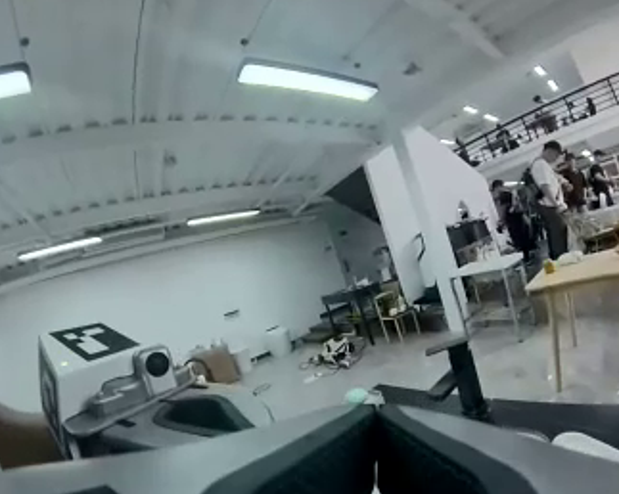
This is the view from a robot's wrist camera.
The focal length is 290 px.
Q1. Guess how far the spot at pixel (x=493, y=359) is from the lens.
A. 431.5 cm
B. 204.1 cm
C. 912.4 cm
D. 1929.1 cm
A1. B. 204.1 cm

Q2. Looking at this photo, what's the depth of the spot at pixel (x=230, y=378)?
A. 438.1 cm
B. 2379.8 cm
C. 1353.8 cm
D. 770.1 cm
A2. A. 438.1 cm

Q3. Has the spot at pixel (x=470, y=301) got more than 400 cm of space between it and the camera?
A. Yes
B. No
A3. B. No

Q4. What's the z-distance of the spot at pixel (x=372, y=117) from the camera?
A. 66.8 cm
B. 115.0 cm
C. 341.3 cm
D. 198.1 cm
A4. C. 341.3 cm

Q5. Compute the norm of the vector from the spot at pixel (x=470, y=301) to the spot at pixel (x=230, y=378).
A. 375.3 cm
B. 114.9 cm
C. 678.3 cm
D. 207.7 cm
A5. A. 375.3 cm

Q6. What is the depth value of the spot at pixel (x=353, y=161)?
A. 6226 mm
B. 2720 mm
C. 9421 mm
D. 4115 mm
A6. D. 4115 mm

